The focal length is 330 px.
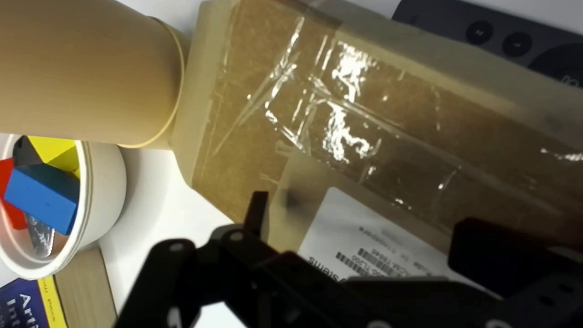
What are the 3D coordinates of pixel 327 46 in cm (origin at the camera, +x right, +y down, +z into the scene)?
(1.4, -5.2, 14.7)

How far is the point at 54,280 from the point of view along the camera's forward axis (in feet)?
0.93

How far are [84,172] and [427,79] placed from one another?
9.45 inches

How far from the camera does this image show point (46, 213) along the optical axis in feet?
0.84

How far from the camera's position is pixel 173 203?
286mm

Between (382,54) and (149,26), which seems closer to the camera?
(382,54)

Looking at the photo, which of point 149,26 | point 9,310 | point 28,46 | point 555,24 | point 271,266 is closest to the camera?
point 271,266

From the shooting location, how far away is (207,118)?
0.625 feet

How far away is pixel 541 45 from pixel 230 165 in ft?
0.55

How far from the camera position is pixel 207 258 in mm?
111

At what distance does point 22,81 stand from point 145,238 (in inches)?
7.28

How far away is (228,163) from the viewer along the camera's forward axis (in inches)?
7.36

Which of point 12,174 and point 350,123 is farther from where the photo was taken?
point 12,174

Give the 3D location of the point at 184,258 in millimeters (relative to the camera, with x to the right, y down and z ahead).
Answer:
(-33, 28, 102)

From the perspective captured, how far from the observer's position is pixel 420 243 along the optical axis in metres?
0.14

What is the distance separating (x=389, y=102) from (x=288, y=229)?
82 mm

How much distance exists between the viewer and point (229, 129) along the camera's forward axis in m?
0.18

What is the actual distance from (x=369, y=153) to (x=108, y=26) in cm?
15.0

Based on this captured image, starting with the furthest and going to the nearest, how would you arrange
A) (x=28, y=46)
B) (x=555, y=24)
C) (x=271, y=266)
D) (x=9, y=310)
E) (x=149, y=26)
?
(x=9, y=310) > (x=149, y=26) > (x=555, y=24) > (x=28, y=46) > (x=271, y=266)

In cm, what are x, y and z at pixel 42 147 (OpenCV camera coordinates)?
(-19.5, -1.3, 25.9)

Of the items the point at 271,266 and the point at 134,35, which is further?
the point at 134,35

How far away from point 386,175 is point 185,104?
131 mm

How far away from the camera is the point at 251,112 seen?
17.4 cm
